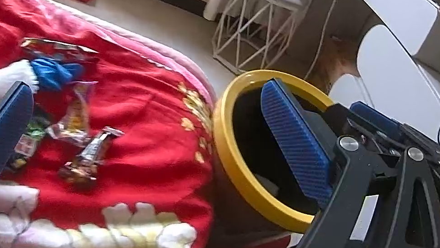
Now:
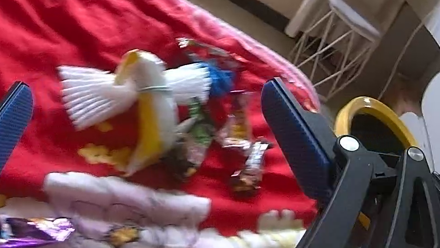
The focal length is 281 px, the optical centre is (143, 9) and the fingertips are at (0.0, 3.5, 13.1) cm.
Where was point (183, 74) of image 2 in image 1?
[9, 70]
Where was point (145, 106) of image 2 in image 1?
out of view
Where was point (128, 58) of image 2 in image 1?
out of view
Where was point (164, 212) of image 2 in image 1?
out of view
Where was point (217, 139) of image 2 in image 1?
[49, 131]
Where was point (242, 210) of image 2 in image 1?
[76, 203]
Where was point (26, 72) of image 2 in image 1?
out of view
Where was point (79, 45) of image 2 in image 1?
out of view
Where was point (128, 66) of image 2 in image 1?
out of view
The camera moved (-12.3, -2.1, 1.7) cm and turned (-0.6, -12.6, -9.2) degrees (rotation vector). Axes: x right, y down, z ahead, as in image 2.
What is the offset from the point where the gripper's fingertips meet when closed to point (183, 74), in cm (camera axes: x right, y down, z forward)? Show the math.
Match in image 1: (9, 70)
Lens distortion: too large to triangulate
Depth by eye: about 25.9 cm
Right of the camera: about 3.8 cm
Down from the camera: about 6.2 cm
Offset = (right, down, depth) - fingertips = (3.8, 6.2, 25.9) - (0.0, 3.5, 13.1) = (3.8, 2.7, 12.8) cm
Between the fingers? no
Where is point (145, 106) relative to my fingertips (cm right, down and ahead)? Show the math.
Match in image 1: out of view, so can't triangulate
Depth by eye: about 22.0 cm
Right of the camera: about 0.2 cm
Down from the camera: about 7.9 cm
Offset = (right, down, depth) - fingertips = (0.2, 7.9, 22.0) - (0.0, 3.5, 13.1) = (0.2, 4.4, 8.9) cm
Between the fingers? no
